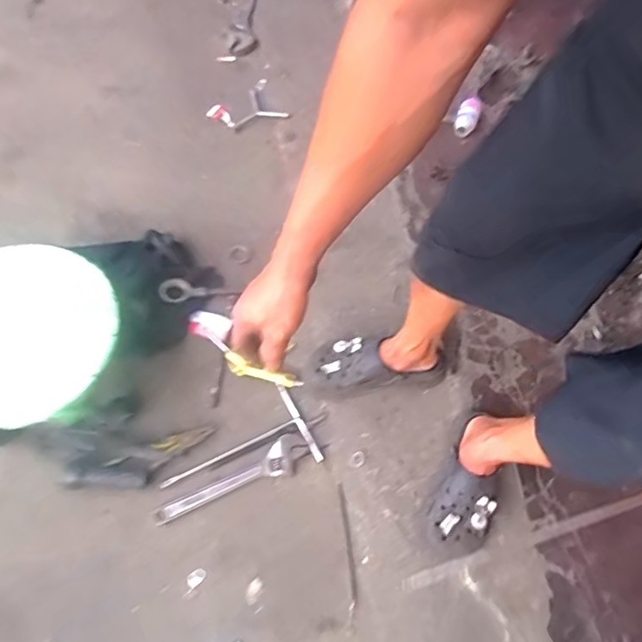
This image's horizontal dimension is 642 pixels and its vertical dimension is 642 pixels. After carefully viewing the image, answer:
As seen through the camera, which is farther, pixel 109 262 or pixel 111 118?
pixel 111 118

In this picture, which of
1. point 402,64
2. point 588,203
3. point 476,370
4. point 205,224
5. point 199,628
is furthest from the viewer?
point 205,224

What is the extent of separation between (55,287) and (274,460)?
45.9 cm

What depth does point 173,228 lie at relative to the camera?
111.9 centimetres

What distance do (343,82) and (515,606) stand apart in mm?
793

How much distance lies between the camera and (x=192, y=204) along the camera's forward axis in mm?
1146

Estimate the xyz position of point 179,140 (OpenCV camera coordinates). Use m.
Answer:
(-0.326, -0.409, 1.213)

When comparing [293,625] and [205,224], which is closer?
[293,625]

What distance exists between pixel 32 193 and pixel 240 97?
52.3 centimetres

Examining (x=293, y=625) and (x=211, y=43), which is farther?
(x=211, y=43)

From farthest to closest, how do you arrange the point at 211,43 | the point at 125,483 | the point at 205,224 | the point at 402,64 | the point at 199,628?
the point at 211,43, the point at 205,224, the point at 125,483, the point at 199,628, the point at 402,64

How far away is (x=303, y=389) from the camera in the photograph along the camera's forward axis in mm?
933

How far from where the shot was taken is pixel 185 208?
3.724 ft

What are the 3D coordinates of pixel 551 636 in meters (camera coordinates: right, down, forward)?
(0.348, 0.478, 0.769)

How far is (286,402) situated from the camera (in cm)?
92.7

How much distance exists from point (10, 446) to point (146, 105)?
830 millimetres

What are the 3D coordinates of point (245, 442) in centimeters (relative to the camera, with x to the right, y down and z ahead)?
(-13.4, 21.6, 88.9)

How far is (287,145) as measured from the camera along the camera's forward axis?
4.013ft

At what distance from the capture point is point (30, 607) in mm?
736

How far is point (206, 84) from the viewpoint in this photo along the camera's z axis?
1280mm

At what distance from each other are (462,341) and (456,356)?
1.43 inches

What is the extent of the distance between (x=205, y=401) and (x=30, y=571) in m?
0.39

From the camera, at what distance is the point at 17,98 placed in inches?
47.92
